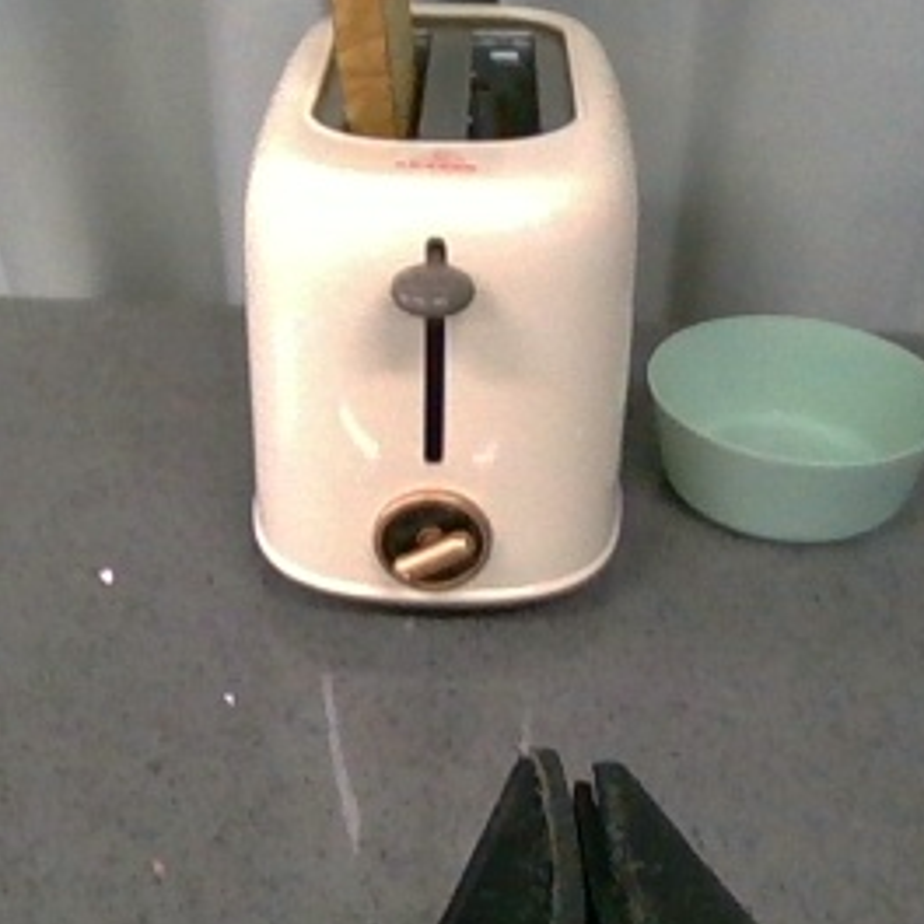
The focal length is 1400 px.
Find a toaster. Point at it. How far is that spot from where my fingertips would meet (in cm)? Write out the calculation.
Where the fingertips would meet: pixel (558, 810), depth ≈ 10.2 cm
Toaster: pixel (442, 271), depth ≈ 40.5 cm
Ahead = object depth - fingertip depth = 40.5 - 10.2 = 30.3 cm
Right of the fingertips ≈ -0.7 cm
Down from the fingertips ≈ -9.2 cm
Distance = √(ahead² + right² + down²) = √(30.3² + (-0.7)² + (-9.2)²) = 31.7 cm
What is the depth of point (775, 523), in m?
0.532
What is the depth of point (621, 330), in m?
0.454
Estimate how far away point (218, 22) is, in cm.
64.0
